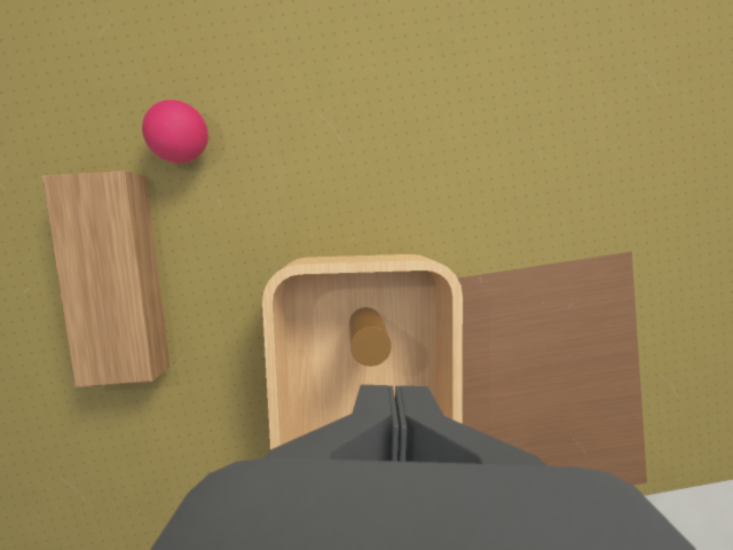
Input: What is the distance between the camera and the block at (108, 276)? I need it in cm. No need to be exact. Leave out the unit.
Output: 30
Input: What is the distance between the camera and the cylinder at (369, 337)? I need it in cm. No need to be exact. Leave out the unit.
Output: 28
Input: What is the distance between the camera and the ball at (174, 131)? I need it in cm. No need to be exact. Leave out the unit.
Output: 28
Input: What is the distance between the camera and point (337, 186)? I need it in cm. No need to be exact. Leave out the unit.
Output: 34
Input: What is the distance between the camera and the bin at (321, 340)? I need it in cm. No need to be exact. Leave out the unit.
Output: 35
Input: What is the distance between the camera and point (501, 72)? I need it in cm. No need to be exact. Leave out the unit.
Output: 33
